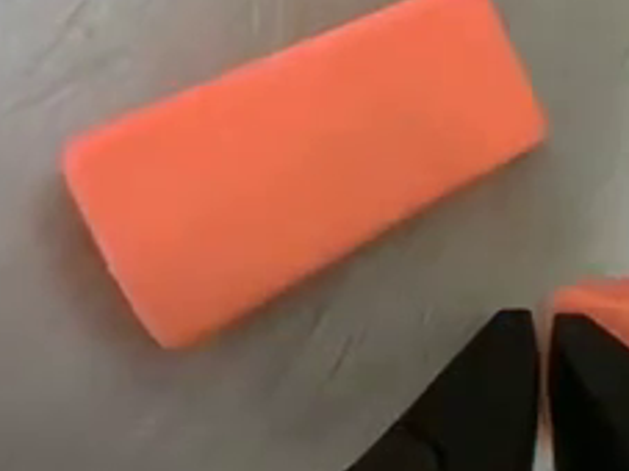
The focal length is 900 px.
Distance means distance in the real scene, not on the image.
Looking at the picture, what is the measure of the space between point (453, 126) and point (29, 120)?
0.041 metres

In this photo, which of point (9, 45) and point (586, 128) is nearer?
point (9, 45)

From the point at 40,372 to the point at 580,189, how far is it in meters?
0.067

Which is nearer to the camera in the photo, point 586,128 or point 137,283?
point 137,283

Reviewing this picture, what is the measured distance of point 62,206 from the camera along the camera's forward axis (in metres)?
0.087

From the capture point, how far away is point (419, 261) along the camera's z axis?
102 millimetres

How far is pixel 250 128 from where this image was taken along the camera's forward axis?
0.275ft

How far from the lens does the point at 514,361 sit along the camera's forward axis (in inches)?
3.45

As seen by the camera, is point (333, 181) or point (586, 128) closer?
point (333, 181)

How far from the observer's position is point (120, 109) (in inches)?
3.55

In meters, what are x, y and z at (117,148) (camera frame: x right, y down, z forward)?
(-0.016, -0.008, 0.080)

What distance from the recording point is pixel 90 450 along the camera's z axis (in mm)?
86

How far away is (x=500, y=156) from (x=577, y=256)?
0.024 meters

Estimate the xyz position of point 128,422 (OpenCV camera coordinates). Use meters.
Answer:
(-0.017, 0.017, 0.088)

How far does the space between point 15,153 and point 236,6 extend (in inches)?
1.06

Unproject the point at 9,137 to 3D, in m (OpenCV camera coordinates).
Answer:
(-0.027, -0.009, 0.086)

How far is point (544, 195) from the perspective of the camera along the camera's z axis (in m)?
0.110

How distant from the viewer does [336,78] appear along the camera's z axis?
0.288 feet

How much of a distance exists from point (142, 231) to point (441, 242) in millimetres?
38

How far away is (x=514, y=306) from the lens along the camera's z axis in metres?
0.107

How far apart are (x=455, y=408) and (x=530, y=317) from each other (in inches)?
1.20
